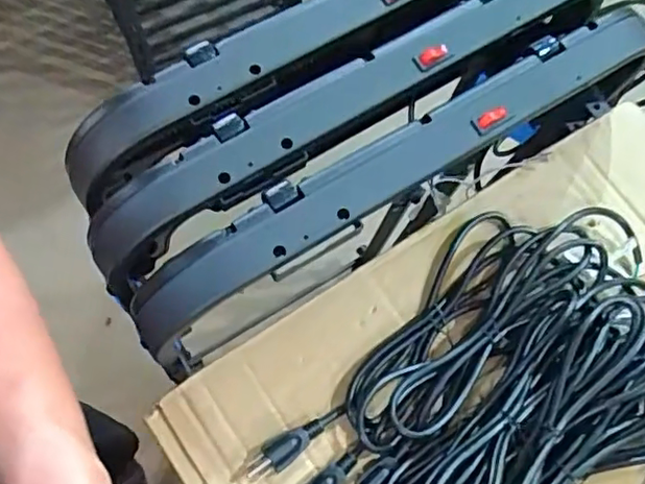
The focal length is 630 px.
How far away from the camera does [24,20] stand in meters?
1.886

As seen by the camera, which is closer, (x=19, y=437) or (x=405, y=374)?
(x=19, y=437)

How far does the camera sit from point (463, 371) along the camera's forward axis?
0.503 meters

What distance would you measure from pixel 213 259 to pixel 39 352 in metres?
0.131

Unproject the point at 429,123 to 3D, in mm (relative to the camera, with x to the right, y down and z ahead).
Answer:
(76, -83, 452)

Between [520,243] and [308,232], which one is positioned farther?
[520,243]

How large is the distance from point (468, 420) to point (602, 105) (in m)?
0.332

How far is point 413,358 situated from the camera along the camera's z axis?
52.0 centimetres

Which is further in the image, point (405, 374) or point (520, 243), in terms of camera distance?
point (520, 243)

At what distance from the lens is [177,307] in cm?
43.4

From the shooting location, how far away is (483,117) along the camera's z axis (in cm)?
45.3

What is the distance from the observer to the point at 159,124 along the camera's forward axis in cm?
45.2

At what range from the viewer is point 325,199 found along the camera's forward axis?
0.424 meters

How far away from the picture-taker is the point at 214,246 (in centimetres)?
41.1

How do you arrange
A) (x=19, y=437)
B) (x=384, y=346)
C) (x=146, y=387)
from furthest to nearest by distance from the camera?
(x=146, y=387) → (x=384, y=346) → (x=19, y=437)

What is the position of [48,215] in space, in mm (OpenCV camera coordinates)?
(-657, -61, 1508)

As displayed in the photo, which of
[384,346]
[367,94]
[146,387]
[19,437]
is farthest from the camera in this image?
[146,387]

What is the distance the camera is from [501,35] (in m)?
0.490

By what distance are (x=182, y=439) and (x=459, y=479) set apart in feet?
0.708

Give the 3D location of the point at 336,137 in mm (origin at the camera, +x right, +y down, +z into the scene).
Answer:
(10, -74, 457)

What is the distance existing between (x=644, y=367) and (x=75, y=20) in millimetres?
1852

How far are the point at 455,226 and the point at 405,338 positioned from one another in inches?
4.41

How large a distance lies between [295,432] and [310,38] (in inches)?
11.82
